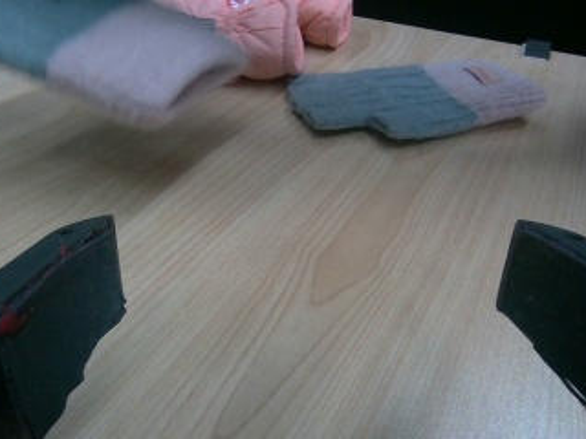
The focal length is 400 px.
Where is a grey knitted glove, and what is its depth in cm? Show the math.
Pixel: (425, 101)
Edge pixels: (297, 113), (543, 90)
Apparent size = sqrt((543 - 297)**2 + (113 - 90)**2) = 247 px
Actual size ~ 16.7 cm
Distance = focal length * actual size / apparent size = 400 * 16.7 / 247 = 27.0 cm
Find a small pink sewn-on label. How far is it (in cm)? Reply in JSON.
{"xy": [484, 75], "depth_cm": 28.3}
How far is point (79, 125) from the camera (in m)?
0.259
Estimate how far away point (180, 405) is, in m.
0.124
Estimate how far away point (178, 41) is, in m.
0.185
